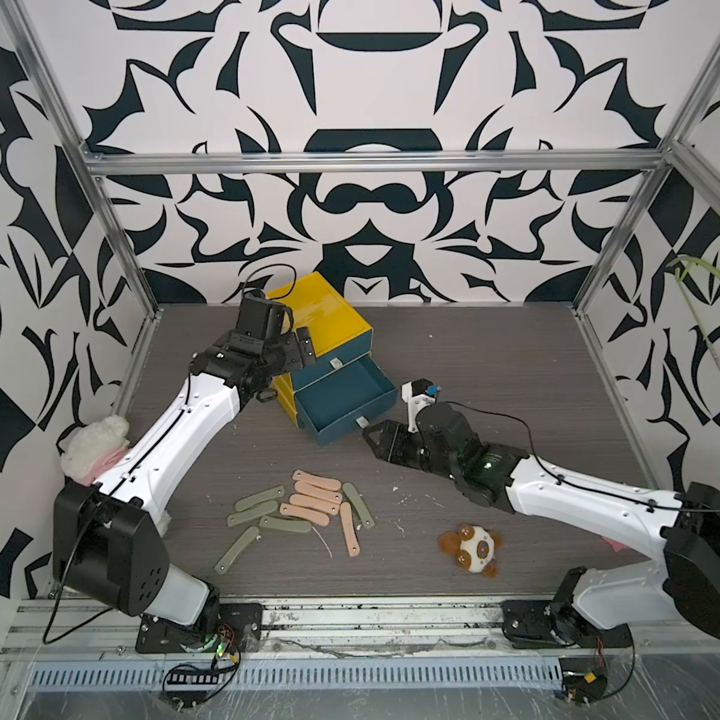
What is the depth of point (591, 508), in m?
0.505
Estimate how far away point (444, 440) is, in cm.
63.2
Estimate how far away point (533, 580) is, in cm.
82.1
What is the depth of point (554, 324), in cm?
123.3
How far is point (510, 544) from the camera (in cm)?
84.2
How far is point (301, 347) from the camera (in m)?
0.765
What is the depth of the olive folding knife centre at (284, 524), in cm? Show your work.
Endpoints: (258, 519), (310, 528)
Real size ≈ 10.0 cm
Apparent size = √((310 - 258)² + (528 - 519)²) = 53 px
Focal length ≈ 450 px
Distance from the camera = focal length × real size / apparent size = 450 × 10.0 / 53 = 84.9 cm
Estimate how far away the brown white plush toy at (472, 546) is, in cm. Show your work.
Endpoints: (465, 567), (479, 525)
Real size ≈ 7.5 cm
Apparent size = √((479 - 465)² + (567 - 525)²) = 44 px
Distance from the camera = focal length × real size / apparent size = 450 × 7.5 / 44 = 76.7 cm
